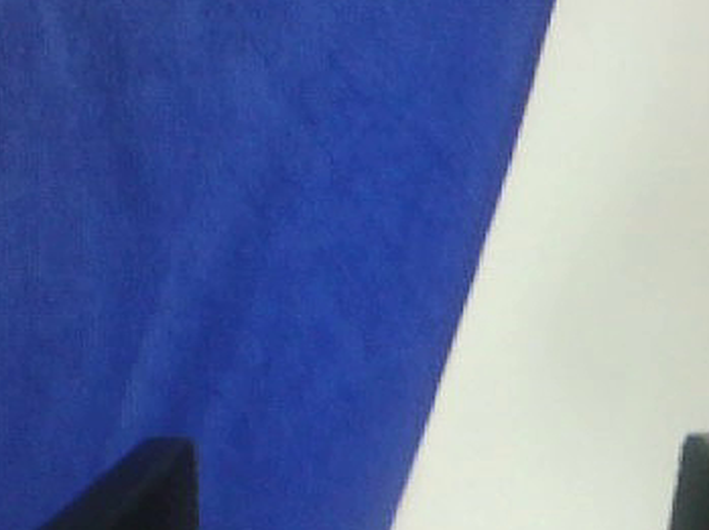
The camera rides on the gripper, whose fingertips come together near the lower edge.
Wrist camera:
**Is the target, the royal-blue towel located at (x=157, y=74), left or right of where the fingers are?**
Left.

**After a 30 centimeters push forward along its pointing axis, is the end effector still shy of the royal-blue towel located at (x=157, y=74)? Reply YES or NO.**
NO.

